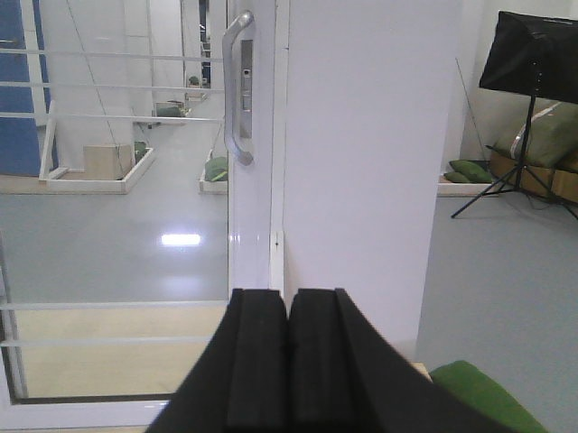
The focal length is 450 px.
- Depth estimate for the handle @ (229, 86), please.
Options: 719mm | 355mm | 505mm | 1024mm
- 1024mm
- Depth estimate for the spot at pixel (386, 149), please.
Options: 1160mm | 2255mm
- 1160mm
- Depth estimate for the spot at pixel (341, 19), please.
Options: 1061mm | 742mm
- 1061mm
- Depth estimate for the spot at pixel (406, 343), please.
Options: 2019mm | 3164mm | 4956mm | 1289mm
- 1289mm
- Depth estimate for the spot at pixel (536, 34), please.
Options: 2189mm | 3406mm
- 3406mm
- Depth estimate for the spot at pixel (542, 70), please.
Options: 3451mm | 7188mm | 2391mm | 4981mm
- 3451mm
